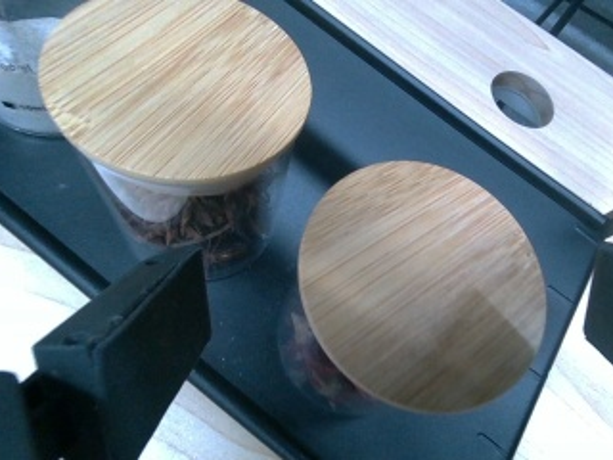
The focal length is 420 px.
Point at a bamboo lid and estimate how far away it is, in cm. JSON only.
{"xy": [422, 282], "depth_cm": 10.5}
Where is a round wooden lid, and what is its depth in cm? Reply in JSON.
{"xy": [177, 79], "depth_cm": 11.0}
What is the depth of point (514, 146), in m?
0.27
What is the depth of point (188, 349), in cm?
8.0
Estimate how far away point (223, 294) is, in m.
0.17
